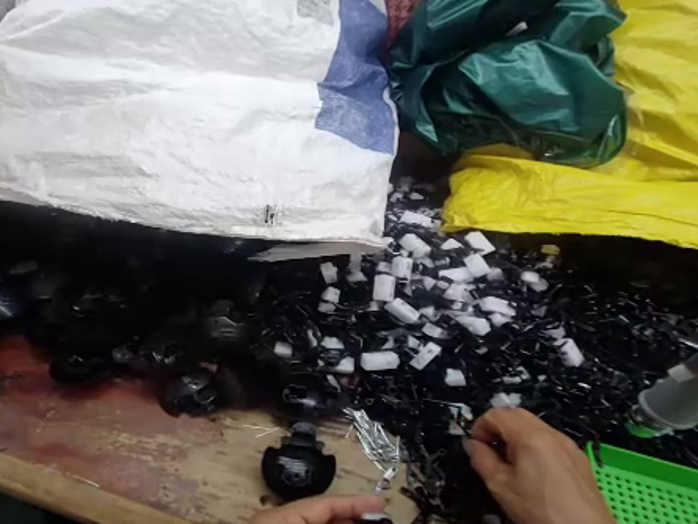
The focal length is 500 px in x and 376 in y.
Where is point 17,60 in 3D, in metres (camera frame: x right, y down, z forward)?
(-0.273, -0.220, 0.371)

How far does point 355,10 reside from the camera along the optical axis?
48.0 cm

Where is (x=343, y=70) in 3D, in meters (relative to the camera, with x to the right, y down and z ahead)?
(-0.006, -0.240, 0.458)

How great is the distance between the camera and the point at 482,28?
19.20 inches

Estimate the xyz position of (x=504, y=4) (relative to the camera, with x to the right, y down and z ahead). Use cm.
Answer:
(14.3, -31.9, 46.1)

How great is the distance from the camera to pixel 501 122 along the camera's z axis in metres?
0.529

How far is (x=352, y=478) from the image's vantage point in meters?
0.368

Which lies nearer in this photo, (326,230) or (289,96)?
(326,230)

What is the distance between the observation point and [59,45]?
0.381 meters

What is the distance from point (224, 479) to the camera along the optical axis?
35.2 cm

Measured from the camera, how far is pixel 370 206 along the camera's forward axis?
420mm

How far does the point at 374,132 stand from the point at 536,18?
0.779 ft

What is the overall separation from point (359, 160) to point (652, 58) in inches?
14.03

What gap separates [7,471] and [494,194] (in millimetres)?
519

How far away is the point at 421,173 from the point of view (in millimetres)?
686

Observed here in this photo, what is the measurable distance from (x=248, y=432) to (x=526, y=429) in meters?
0.196

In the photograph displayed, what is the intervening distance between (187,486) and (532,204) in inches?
17.00

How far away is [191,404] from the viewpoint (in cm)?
38.5

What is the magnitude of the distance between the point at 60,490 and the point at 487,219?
452 mm
